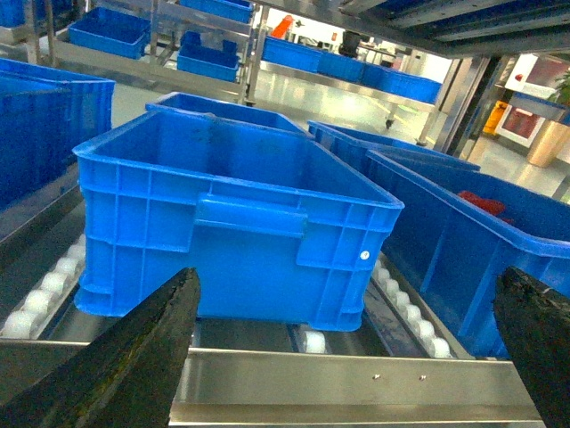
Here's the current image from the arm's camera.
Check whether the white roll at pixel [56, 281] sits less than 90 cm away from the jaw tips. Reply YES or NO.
YES

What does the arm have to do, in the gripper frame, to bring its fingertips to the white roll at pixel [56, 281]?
28.3 cm left, then 19.0 cm down, then 23.1 cm forward

